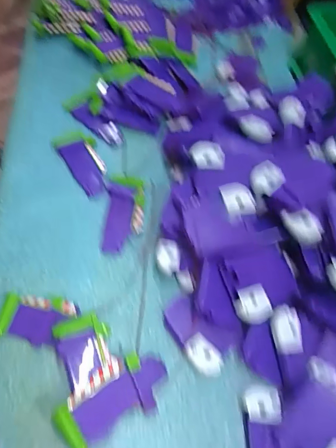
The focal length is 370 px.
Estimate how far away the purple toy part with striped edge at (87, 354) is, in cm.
29.9
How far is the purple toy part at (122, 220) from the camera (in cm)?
38.0
